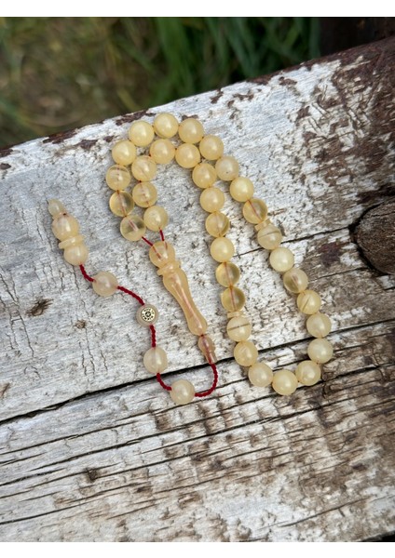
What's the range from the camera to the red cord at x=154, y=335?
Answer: 39.8 cm
